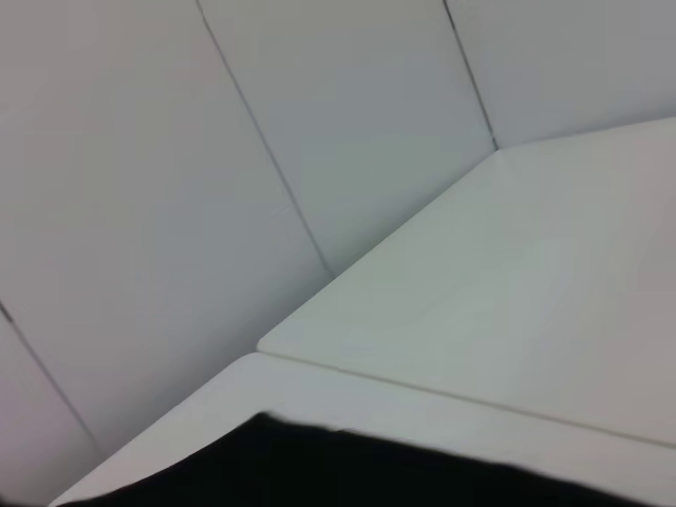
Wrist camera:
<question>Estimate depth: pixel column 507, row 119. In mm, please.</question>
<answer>1075</answer>
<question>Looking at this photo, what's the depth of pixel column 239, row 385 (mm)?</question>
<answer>761</answer>
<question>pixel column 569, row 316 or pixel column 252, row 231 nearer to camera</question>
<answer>pixel column 569, row 316</answer>
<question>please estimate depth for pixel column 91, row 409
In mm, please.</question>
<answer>799</answer>
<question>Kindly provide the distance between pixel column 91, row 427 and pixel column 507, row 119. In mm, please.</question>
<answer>783</answer>
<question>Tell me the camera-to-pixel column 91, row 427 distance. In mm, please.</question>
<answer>801</answer>
